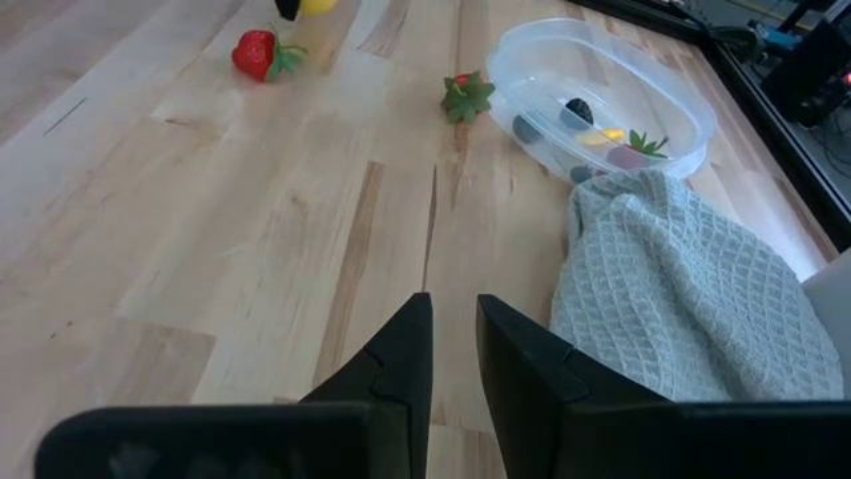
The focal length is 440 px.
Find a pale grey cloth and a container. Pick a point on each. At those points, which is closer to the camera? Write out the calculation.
Pale grey cloth: pixel (681, 305), depth ~ 19.5 cm
Container: pixel (560, 61), depth ~ 39.3 cm
Comparison: 19.5 < 39.3
Closer to the camera: pale grey cloth
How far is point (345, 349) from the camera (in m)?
0.198
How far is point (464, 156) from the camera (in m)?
0.306
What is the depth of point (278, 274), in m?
0.212
